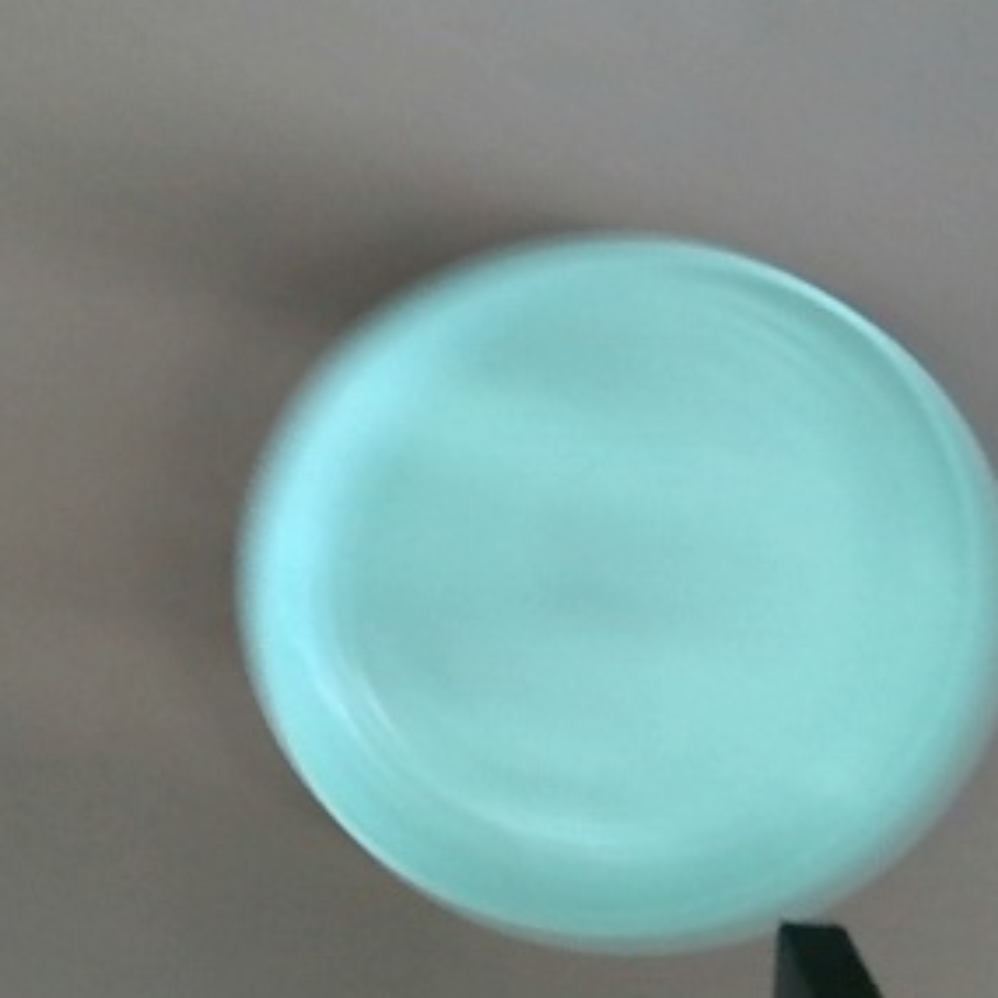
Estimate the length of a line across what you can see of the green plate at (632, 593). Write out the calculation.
Real span ≈ 19.3 cm
Opposite edges: (369, 852), (884, 337)
Apparent span = √((884 - 369)² + (852 - 337)²) = 728 px
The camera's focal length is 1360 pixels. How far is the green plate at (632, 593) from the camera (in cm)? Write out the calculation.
Distance = focal length · real span / apparent span = 1360 · 19.3 / 728 = 36.1 cm
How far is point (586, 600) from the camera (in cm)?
37.3
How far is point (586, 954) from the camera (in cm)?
41.0
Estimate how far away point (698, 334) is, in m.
0.35
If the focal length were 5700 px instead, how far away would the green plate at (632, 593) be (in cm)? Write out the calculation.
Distance = focal length · real span / apparent span = 5700 · 19.3 / 728 = 151.1 cm
